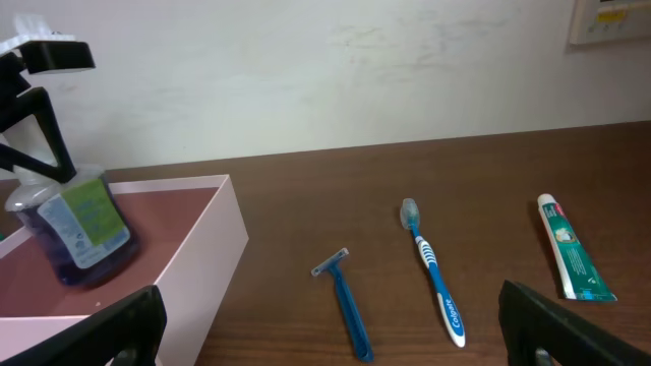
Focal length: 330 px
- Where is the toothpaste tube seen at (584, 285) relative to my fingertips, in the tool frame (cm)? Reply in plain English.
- The fingertips will meet the toothpaste tube seen at (584, 285) after a gripper-frame move of 22.0 centimeters to the right, 12.3 centimeters down and 14.4 centimeters forward.
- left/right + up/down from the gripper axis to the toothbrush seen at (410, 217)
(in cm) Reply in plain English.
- To center the toothbrush seen at (410, 217) on the tool axis, the gripper moves 10.0 centimeters to the right and 12.6 centimeters down.
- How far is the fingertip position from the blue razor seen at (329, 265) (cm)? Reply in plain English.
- 25.6 centimeters from the fingertips.
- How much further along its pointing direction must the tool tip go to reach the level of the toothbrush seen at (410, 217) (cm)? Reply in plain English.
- Estimated 26.2 centimeters.
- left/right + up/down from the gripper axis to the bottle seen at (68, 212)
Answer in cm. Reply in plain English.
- In the gripper frame, pointing the fingers straight at the bottle seen at (68, 212) calls for a shift of 24.1 centimeters to the left and 8.4 centimeters down.
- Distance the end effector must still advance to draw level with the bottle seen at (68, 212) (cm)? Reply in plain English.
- 19.5 centimeters.
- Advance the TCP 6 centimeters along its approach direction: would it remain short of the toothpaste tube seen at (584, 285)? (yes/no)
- Yes.
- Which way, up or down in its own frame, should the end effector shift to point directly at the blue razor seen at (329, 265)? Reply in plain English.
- For pointing at the blue razor seen at (329, 265), the required vertical shift in the end effector's frame is down.
